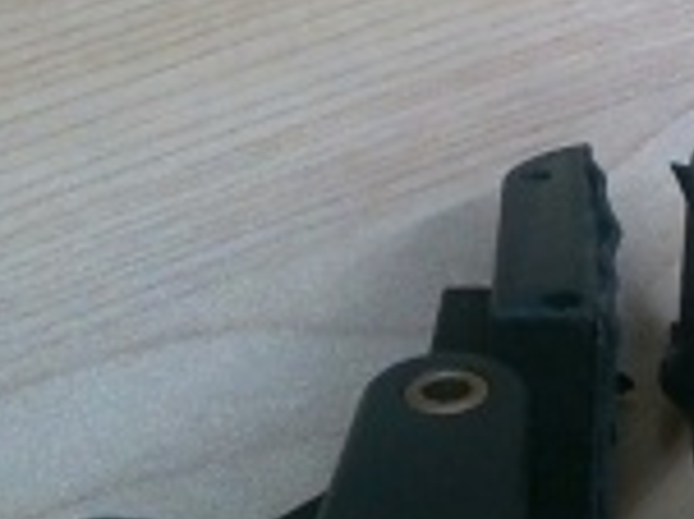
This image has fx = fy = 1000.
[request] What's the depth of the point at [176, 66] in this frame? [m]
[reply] About 0.128 m from the camera.
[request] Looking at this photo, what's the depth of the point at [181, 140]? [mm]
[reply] Around 124 mm.
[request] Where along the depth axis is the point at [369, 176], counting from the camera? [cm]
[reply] The point at [369, 176] sits about 12.0 cm away.
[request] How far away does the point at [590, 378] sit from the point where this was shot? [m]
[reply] Its depth is about 0.073 m.
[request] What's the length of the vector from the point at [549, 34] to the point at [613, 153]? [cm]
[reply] Just about 1.9 cm.
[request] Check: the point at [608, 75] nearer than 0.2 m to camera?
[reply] yes
